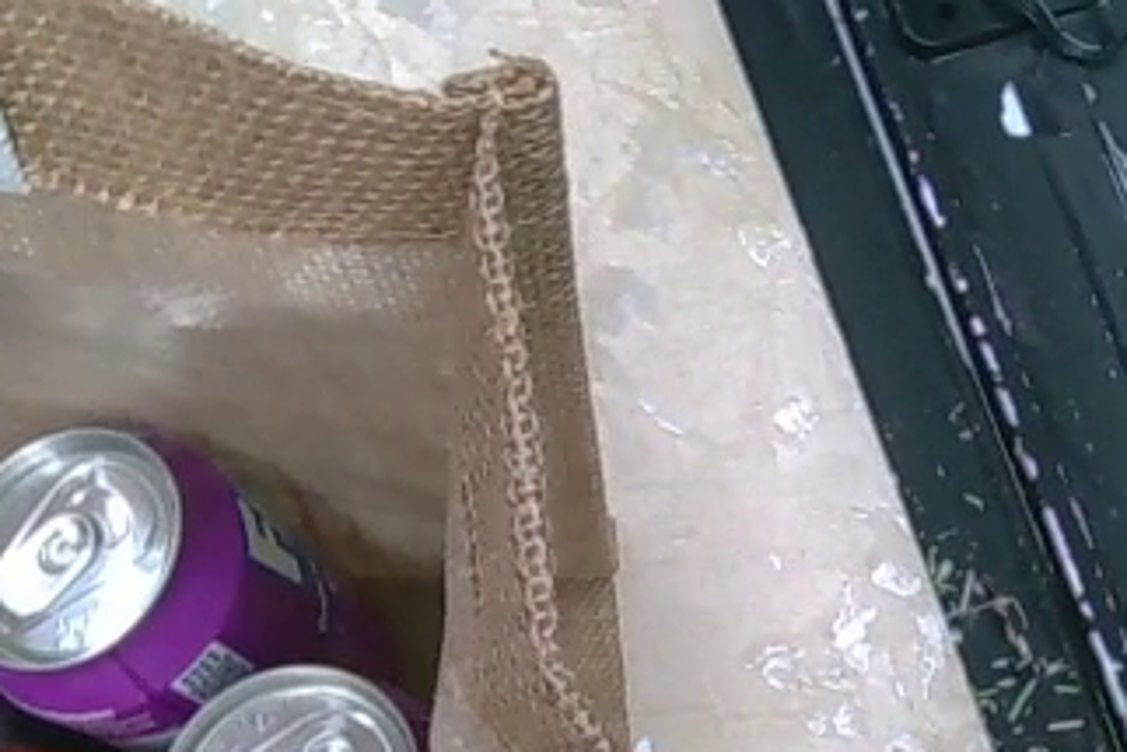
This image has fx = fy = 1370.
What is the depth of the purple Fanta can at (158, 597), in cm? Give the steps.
Physical size ≈ 6.1 cm
Edges: (41, 715), (251, 505)
Size in the image = √((251 − 41)² + (715 − 505)²) = 297 px
Distance = focal length × physical size ÷ size in the image = 1370 × 6.1 ÷ 297 = 28.1 cm
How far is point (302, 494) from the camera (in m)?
0.30
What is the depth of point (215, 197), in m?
0.18
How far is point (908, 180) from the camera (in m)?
0.43
